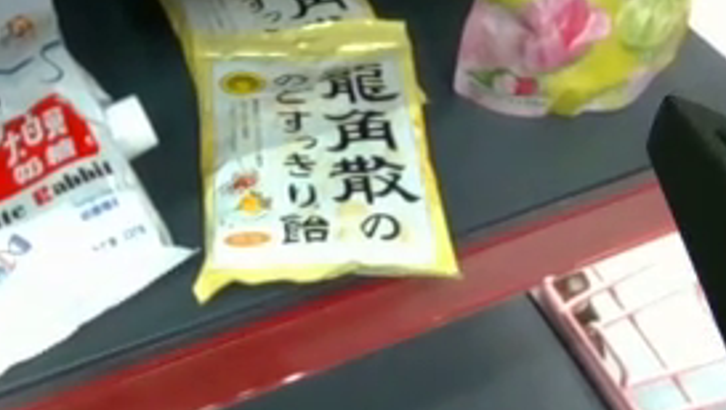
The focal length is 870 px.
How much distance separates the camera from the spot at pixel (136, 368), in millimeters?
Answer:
422
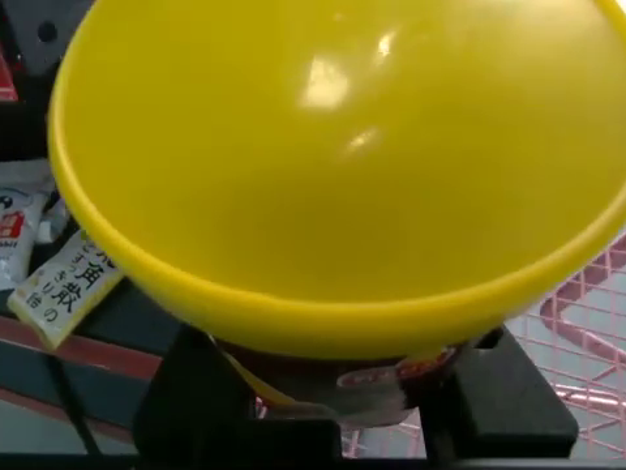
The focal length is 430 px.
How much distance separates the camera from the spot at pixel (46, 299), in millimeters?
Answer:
533
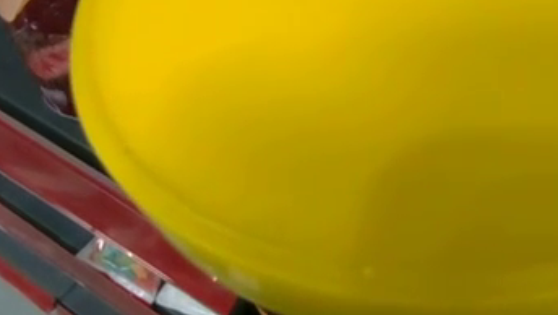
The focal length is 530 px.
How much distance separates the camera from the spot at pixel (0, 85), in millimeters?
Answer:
365
